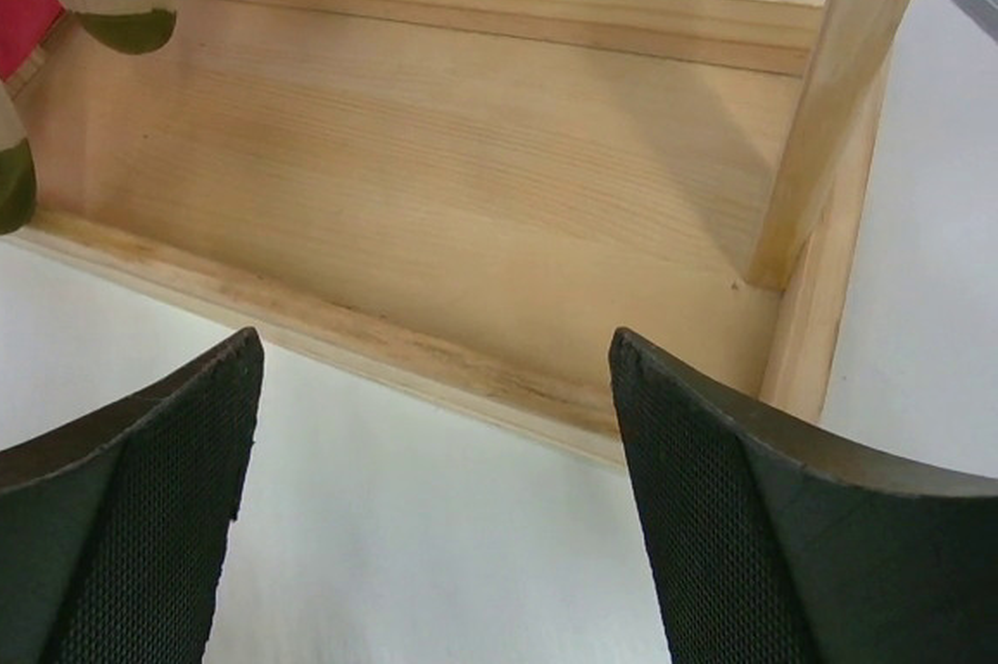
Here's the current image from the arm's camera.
**Turning the picture 90 degrees anticlockwise into portrait, which half would hold the upright post located at <843, 61>, the bottom or top?**
Top.

**Which half of the picture would contain the upright post located at <843, 61>, right or left, after a flip that keeps the top and bottom edges where they are?**
Left.

